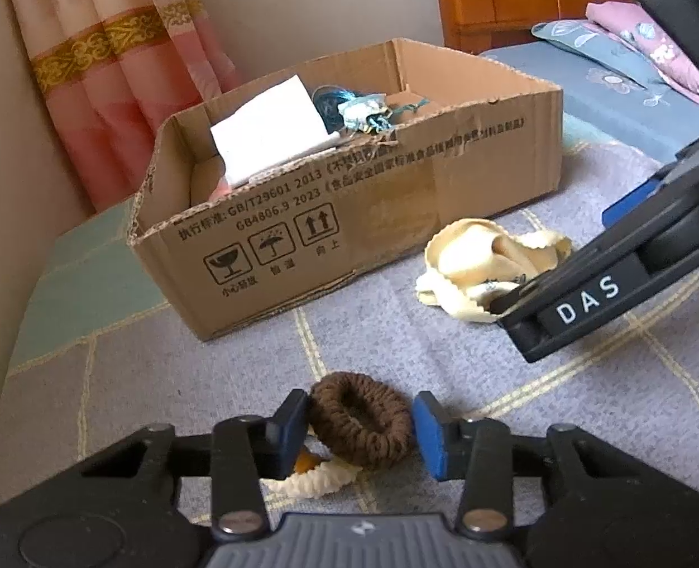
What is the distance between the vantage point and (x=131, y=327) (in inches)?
9.76

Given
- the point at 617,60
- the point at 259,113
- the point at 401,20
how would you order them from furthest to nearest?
the point at 401,20 > the point at 617,60 > the point at 259,113

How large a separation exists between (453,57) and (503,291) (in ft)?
0.735

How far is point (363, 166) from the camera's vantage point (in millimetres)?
191

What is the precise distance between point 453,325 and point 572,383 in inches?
2.53

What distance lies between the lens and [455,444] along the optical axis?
97 mm

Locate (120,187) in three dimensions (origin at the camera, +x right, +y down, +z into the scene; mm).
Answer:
(-383, -163, 609)

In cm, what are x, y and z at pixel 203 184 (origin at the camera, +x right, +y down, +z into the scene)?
(-13.0, -8.9, 34.7)

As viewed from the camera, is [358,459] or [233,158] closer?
[358,459]

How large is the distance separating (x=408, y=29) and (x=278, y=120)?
934mm

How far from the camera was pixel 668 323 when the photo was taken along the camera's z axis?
164 millimetres

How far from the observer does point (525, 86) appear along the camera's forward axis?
0.756ft

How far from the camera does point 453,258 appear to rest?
18.4 centimetres

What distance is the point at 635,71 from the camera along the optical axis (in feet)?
2.192

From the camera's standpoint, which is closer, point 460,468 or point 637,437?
point 460,468

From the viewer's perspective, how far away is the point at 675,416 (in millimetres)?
131

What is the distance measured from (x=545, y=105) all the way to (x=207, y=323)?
22.4cm

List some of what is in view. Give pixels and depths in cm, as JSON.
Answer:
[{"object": "brown hair scrunchie", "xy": [361, 431], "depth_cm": 13.6}, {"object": "grey checked bedspread", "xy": [593, 393], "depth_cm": 15.2}, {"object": "pink curtain", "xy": [105, 65], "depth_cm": 50.4}]
